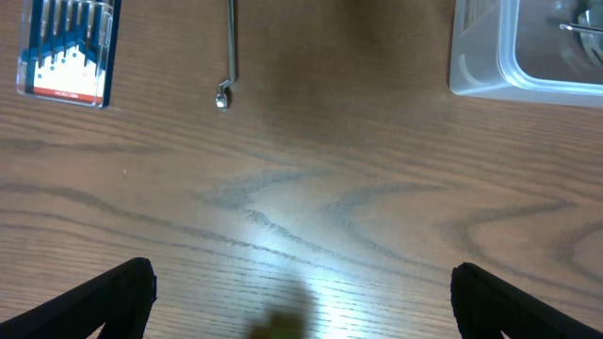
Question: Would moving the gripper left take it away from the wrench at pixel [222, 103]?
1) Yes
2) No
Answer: 2) No

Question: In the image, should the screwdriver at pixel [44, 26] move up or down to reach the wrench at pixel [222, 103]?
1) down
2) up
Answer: 1) down

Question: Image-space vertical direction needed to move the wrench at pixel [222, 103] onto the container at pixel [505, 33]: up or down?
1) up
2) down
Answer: 1) up

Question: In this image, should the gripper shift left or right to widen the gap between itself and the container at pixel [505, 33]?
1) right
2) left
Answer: 2) left

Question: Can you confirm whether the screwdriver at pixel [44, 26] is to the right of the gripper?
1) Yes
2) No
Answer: 2) No

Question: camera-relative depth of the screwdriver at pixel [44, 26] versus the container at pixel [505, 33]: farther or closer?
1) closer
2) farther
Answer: 2) farther

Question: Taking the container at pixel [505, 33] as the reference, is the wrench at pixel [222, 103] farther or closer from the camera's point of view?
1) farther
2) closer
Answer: 1) farther

